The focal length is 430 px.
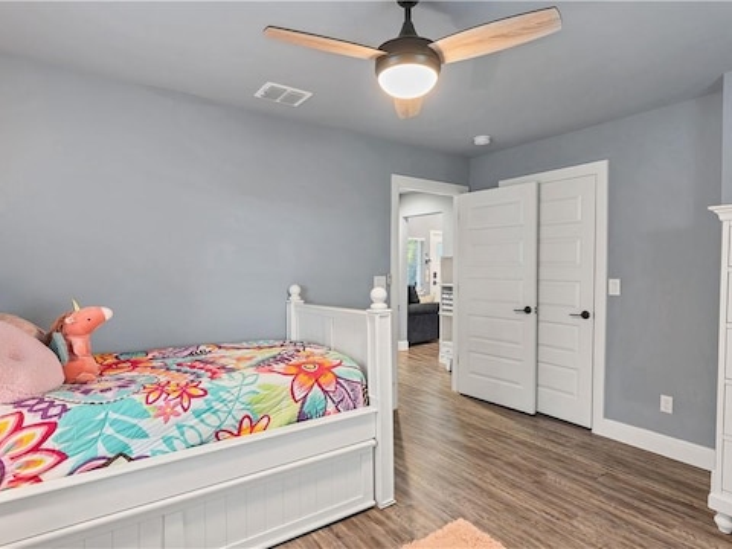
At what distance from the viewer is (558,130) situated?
3434 millimetres

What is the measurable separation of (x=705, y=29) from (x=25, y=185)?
3.48 meters

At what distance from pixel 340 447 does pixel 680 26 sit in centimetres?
253

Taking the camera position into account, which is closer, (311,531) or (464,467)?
(311,531)

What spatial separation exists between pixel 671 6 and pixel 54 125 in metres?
3.09

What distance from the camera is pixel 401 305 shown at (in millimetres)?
6180

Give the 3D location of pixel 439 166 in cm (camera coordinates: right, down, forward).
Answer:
(71, -103, 413)

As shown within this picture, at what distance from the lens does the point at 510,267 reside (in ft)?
12.3

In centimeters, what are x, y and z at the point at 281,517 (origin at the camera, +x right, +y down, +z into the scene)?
(-39, 113, 200)

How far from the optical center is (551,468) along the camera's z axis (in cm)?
269

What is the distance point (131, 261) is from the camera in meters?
2.62

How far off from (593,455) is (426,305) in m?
4.18

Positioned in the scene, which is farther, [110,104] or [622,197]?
[622,197]

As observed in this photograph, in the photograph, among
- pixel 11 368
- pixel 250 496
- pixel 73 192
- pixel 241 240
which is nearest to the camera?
pixel 11 368

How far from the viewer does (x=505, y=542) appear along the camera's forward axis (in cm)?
198

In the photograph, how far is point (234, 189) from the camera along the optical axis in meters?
2.99

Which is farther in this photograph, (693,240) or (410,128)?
(410,128)

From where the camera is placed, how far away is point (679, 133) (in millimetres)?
2872

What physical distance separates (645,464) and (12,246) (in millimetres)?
3963

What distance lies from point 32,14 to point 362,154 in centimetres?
223

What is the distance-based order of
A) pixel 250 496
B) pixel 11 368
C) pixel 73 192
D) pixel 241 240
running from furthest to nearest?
pixel 241 240 → pixel 73 192 → pixel 250 496 → pixel 11 368

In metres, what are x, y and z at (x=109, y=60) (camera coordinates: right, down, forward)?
(-1.38, -1.15, 2.32)

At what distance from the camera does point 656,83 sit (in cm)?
255
